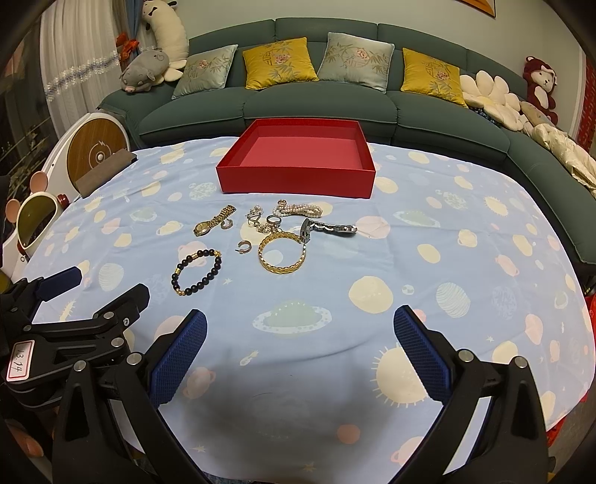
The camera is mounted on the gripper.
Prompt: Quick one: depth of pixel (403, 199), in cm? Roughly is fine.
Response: about 34 cm

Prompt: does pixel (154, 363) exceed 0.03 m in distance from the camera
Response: yep

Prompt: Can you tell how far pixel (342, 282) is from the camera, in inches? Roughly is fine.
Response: about 9 in

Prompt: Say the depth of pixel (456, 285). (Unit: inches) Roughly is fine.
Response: about 9 in

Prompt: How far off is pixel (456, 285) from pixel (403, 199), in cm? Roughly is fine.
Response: about 16 cm

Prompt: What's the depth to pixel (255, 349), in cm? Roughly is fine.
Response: about 19 cm

